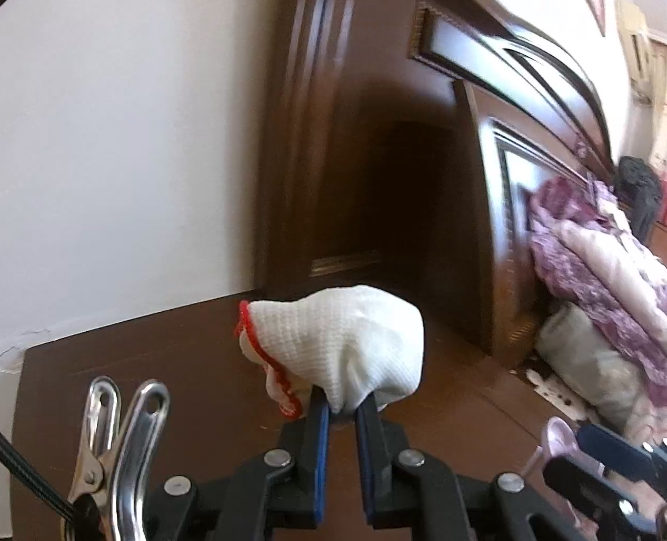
Operator: Between the spot at (321, 346) and the spot at (419, 230), which is further from where the shot was taken?
A. the spot at (419, 230) B. the spot at (321, 346)
Robot: A.
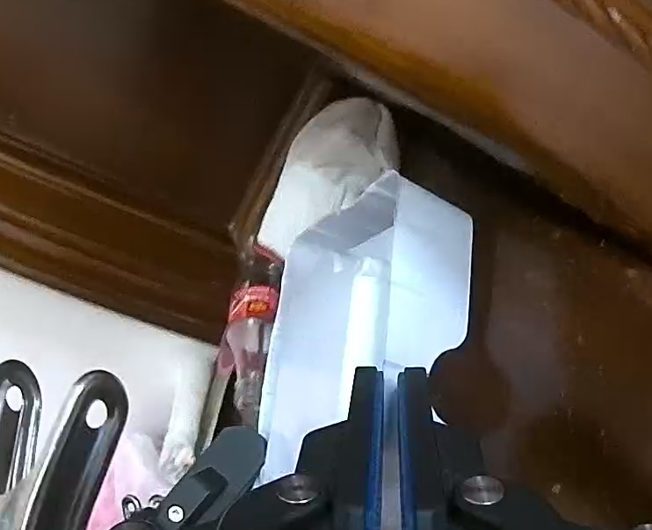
Operator: Between the spot at (184, 349) and the spot at (616, 243), which is further from where the shot was taken?
A. the spot at (184, 349) B. the spot at (616, 243)
Robot: A.
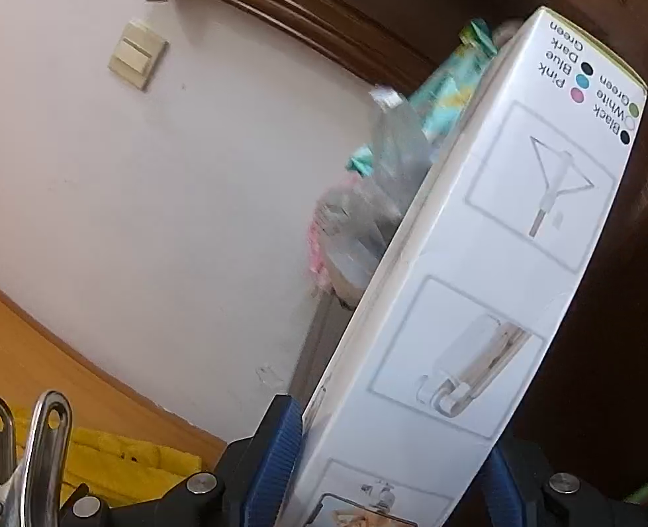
Operator: Between the spot at (601, 85) and the spot at (79, 355), which is further from where the shot was taken?
A. the spot at (79, 355) B. the spot at (601, 85)
Robot: A.
